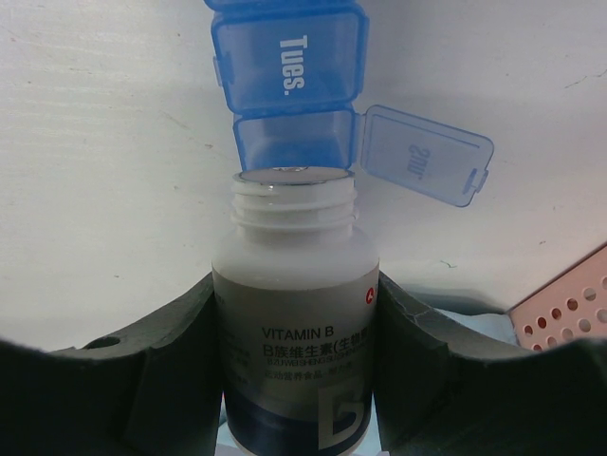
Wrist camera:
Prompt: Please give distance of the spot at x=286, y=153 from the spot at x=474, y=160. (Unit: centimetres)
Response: 5.7cm

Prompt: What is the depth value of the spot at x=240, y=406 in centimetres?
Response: 10.9cm

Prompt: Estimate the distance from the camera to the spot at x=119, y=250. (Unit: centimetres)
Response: 18.5cm

